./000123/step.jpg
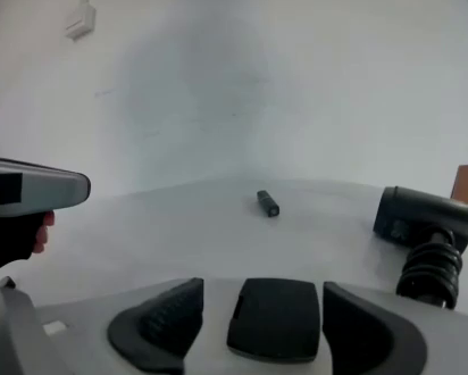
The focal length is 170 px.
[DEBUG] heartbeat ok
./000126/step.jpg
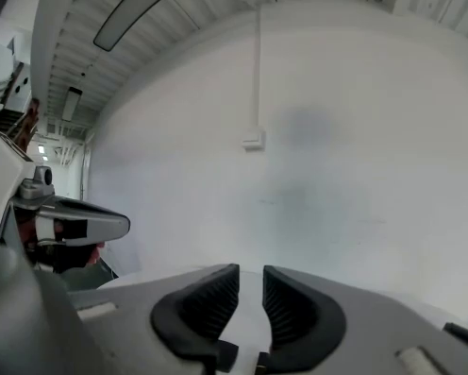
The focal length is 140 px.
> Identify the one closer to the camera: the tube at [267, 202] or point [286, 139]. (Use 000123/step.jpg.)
The tube at [267, 202] is closer to the camera.
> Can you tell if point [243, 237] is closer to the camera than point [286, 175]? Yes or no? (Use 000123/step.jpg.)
Yes.
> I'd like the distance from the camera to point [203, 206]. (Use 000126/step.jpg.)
It's about 69.7 cm away.
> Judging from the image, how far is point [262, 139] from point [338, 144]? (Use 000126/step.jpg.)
About 30.0 cm, straight-line.
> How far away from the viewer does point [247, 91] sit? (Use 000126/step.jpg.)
Estimated at 63.1 cm.
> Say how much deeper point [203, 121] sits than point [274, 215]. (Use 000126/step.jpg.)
Point [203, 121] is farther by 20.1 cm.
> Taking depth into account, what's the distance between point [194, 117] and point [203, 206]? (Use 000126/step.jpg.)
It's about 50.1 cm.
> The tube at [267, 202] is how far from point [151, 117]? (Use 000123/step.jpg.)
Around 39.3 cm, point to point.
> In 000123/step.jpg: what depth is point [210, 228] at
27.7 cm from the camera.
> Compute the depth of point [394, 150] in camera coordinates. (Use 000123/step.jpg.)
Close to 47.2 cm.
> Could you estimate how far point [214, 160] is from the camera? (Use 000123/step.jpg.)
It's about 48.8 cm away.
